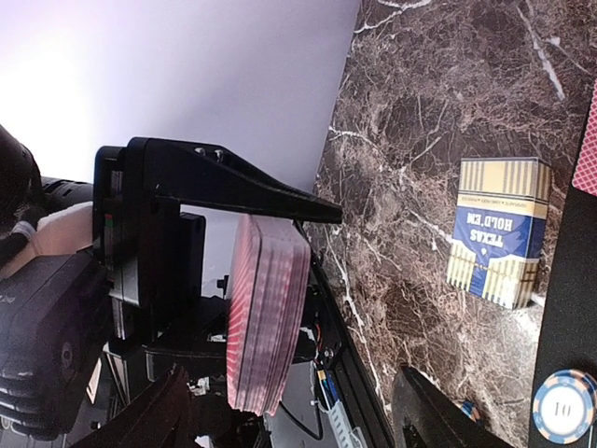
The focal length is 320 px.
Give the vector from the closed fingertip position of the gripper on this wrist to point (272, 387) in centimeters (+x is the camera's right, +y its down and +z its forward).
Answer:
(-0.6, -0.1, -0.3)

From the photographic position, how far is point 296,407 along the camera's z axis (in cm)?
50.9

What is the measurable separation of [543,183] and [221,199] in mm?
176

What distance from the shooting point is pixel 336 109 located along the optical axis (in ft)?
1.568

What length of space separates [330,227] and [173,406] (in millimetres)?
406

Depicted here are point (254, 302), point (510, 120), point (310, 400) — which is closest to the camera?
point (254, 302)

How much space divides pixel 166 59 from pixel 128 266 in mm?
440

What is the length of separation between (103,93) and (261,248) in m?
0.510

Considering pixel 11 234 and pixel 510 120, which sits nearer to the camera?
pixel 11 234

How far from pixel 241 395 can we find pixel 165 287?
7.3cm

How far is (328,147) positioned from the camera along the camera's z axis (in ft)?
1.626

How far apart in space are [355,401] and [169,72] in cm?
54.2

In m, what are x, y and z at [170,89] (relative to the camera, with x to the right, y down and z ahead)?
(-0.193, -0.218, 0.459)

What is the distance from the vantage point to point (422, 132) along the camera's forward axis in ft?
0.905

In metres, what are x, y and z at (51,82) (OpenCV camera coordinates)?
(-0.400, -0.238, 0.396)

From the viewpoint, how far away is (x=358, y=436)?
1.039ft

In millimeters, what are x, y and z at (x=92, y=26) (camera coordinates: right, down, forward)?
(-313, -314, 373)

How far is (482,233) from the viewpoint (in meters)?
0.182

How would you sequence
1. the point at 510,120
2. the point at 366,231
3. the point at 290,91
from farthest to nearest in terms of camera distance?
the point at 290,91 → the point at 366,231 → the point at 510,120

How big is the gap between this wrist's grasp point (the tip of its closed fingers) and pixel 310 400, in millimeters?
429

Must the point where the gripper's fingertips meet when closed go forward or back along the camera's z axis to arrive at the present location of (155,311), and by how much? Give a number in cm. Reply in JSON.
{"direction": "forward", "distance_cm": 4.4}

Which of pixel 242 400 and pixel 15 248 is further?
pixel 242 400

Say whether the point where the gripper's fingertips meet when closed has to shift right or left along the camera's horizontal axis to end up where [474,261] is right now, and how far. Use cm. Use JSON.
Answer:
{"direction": "right", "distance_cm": 12.2}

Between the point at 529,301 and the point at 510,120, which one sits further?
the point at 510,120

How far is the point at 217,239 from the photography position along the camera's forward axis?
2.049 ft

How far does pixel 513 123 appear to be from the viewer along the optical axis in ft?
0.576

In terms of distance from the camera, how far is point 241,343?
0.087 meters
